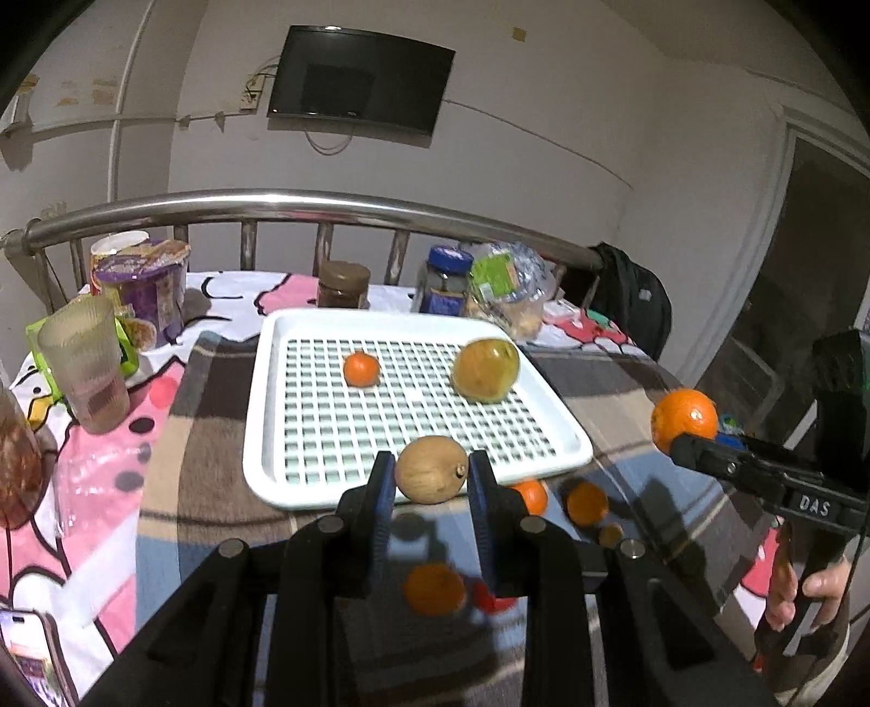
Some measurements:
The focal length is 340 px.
Imagine walking toward the camera from a point far beyond both objects along its line of sight. Which would you reach second, the metal rail @ (249, 207) or the kiwi @ (433, 465)?

the kiwi

By the rule that equal-sized things look smaller with distance, which of two equal-sized objects at these positions would seem smallest, the kiwi @ (433, 465) or the metal rail @ (249, 207)?

the metal rail

Would the right arm have the shorter reach to the metal rail @ (249, 207), if arms stood at the photo's left and right edges?

no

If the metal rail @ (249, 207) were spun around to face directly toward the kiwi @ (433, 465), which side of the picture would it be facing, right or left?

right

If y counts upward from the bottom of the image, does max(y of the metal rail @ (249, 207), y of the kiwi @ (433, 465)) equal the y of the metal rail @ (249, 207)?

yes

